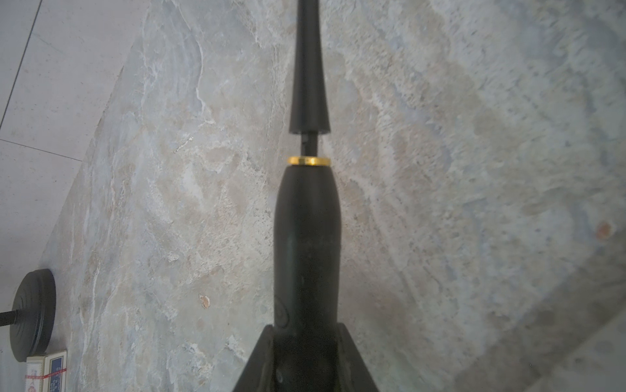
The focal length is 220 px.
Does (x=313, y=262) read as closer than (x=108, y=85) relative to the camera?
Yes

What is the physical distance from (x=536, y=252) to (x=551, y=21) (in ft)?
0.28

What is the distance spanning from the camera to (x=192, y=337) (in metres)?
0.17

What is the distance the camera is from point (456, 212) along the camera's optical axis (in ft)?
0.32

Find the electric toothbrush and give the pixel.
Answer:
(306, 237)

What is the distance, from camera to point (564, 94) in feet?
0.28

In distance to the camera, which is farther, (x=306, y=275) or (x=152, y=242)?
(x=152, y=242)

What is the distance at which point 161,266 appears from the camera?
7.69 inches

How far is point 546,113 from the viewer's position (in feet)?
0.28

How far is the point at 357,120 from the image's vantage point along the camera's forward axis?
0.12 metres

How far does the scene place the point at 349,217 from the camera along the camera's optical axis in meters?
0.12

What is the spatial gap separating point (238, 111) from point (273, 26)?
0.208ft

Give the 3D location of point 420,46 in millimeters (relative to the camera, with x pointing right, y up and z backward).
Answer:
(60, 76, -111)

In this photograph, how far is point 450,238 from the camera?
9.6 cm

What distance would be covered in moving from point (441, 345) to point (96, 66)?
0.43 metres

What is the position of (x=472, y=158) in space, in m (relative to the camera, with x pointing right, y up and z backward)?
(0.074, 0.020, -0.096)

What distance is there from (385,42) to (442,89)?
1.65 inches

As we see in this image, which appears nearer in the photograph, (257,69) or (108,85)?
(257,69)
